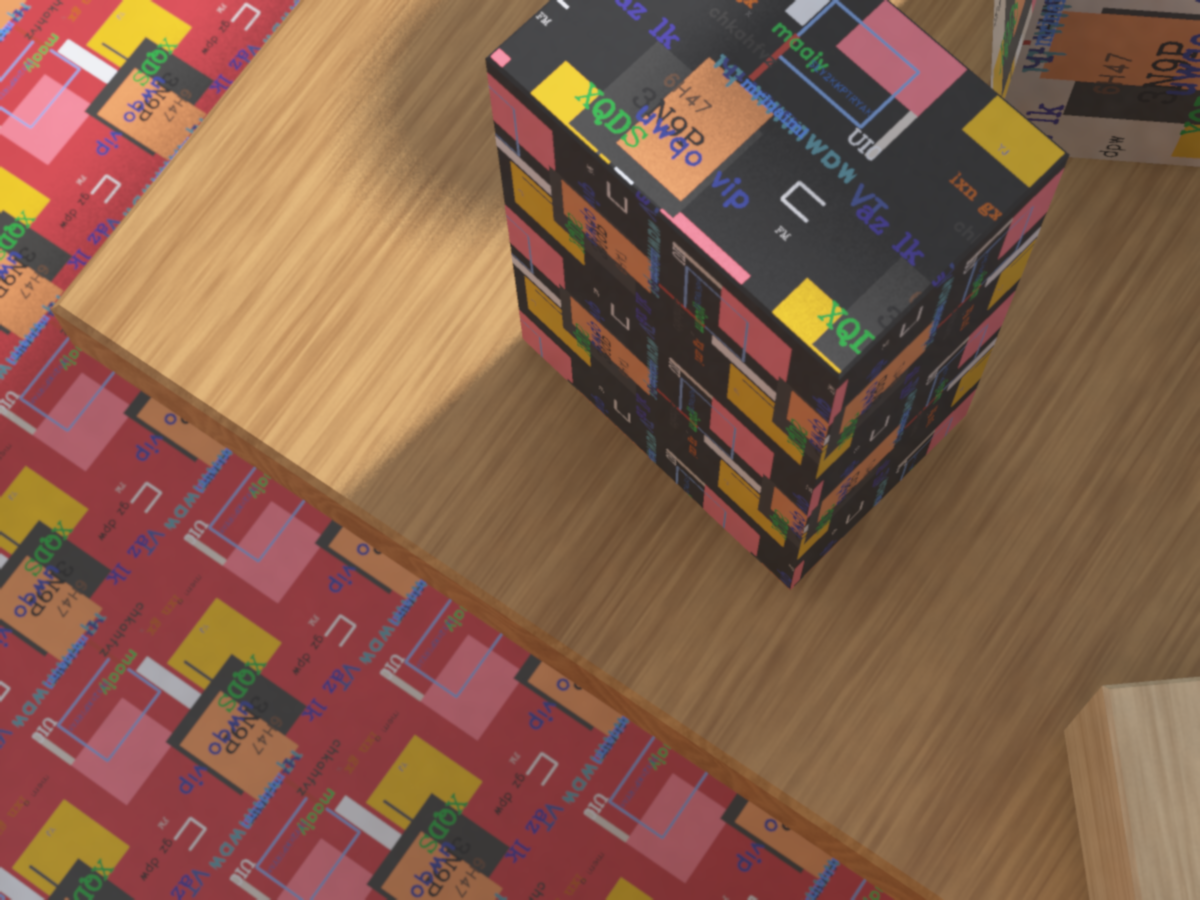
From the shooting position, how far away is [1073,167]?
0.630 meters

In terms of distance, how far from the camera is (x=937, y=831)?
0.578 metres

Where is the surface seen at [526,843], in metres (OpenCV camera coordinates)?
(-0.044, 0.236, 1.450)

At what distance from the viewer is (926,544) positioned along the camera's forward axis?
0.600 meters

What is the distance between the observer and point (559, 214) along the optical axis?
1.671 feet

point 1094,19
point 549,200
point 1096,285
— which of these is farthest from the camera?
point 1096,285

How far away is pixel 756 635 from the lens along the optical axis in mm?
593

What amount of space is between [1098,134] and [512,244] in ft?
0.533

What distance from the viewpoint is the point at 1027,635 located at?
0.592 m

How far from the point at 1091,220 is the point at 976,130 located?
172 mm

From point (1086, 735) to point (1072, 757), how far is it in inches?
0.80

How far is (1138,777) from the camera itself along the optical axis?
528mm

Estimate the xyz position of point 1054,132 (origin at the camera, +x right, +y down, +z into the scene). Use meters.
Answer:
(0.116, -0.081, 0.618)

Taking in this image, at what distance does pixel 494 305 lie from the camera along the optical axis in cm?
62.1

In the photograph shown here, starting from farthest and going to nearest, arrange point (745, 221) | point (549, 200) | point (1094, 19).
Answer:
1. point (1094, 19)
2. point (549, 200)
3. point (745, 221)

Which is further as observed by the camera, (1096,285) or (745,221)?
(1096,285)

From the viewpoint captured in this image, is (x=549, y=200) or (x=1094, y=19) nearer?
(x=549, y=200)

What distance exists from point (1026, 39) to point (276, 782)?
3.238 ft

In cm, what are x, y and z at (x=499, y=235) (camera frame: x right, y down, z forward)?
(-2.6, -5.6, 62.7)

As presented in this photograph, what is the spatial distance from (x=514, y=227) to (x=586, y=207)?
56 millimetres

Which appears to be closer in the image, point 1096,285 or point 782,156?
point 782,156

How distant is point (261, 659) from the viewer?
1488mm

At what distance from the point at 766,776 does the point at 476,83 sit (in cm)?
19.9
